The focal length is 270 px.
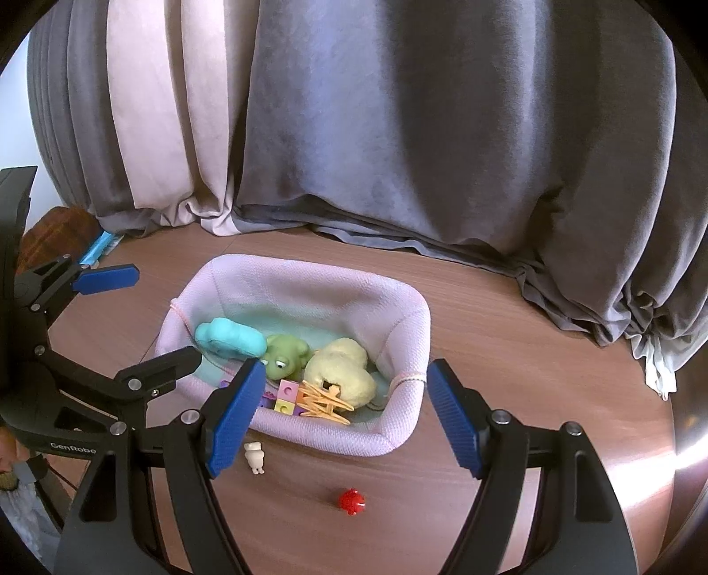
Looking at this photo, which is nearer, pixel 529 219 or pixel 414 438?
pixel 414 438

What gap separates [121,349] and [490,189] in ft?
1.907

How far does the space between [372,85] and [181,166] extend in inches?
13.51

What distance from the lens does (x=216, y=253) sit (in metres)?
0.455

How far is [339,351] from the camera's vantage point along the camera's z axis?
234 millimetres

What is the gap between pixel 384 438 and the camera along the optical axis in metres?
0.159

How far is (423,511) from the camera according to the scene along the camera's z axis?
0.189 meters

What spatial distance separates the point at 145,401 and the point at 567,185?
0.469 metres

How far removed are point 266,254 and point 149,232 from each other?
33.9 centimetres

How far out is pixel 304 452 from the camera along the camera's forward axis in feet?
0.781

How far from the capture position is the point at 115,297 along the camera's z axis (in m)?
0.383

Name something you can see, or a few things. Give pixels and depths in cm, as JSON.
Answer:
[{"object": "basket", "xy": [398, 435], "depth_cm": 16.0}, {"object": "figurine", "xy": [255, 458], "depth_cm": 21.9}, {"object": "table", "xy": [531, 354], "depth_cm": 30.4}]

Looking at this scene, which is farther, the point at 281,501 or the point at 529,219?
the point at 529,219

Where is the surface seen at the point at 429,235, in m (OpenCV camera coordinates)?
(0.135, -0.087, 0.423)

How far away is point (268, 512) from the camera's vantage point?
7.47 inches

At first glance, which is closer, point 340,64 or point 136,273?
point 136,273

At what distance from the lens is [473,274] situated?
41.1 cm

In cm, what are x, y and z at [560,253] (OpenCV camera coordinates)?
(31.4, -5.1, 30.6)
